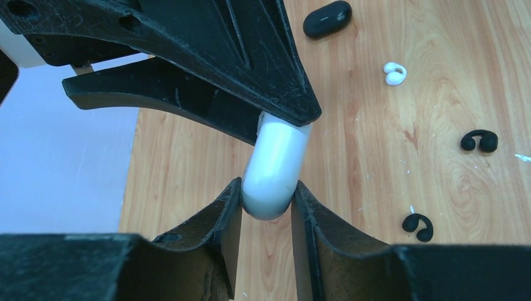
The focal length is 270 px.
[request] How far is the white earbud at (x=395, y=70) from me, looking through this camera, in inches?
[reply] About 12.0 in.
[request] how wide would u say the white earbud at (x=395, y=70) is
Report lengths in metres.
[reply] About 0.022 m.
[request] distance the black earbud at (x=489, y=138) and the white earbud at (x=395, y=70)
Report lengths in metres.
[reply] About 0.117 m.
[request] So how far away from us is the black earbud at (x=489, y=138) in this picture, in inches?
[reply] About 9.4 in.
